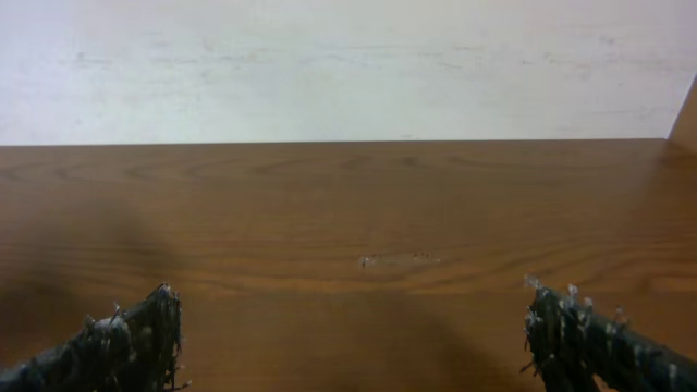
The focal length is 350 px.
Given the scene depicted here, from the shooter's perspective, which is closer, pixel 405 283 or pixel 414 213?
pixel 405 283

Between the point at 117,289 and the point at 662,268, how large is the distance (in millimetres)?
526

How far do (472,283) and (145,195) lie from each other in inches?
16.55

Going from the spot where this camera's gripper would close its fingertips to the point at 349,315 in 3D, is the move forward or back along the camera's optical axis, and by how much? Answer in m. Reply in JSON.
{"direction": "forward", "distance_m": 0.206}

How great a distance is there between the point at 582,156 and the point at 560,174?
0.09 m

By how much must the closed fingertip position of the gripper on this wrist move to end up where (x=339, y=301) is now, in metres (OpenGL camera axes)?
(-0.005, -0.061, -0.220)

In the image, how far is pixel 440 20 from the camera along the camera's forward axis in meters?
0.52

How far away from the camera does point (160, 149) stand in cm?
60.2

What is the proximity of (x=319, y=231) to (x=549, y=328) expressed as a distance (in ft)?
1.07

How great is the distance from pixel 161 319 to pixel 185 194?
42.3cm

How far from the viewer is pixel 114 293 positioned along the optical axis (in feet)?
1.06

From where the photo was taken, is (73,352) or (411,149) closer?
(73,352)

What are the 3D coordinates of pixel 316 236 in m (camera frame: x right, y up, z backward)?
(-0.032, -0.048, -0.394)

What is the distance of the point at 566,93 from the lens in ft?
1.89

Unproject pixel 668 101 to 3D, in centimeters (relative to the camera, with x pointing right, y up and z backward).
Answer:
(53.8, 15.4, -58.3)

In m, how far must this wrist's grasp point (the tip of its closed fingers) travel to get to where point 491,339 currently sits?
0.23

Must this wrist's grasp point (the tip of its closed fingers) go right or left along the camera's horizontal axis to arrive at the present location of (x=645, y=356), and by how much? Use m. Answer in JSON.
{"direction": "right", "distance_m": 0.052}

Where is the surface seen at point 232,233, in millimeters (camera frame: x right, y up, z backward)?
(-127, -45, -400)

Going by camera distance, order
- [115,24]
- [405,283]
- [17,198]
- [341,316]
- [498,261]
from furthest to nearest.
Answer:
1. [115,24]
2. [17,198]
3. [498,261]
4. [405,283]
5. [341,316]

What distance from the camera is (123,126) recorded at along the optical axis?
1.990ft

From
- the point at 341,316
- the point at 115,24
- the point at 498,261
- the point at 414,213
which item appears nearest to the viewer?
the point at 341,316

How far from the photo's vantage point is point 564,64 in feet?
1.82

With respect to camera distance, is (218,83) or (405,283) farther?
(218,83)

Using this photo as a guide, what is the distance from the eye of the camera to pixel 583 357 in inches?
2.92

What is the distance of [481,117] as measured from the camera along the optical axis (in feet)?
1.96

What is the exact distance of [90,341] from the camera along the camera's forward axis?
0.07m

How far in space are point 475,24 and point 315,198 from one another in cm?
35.6
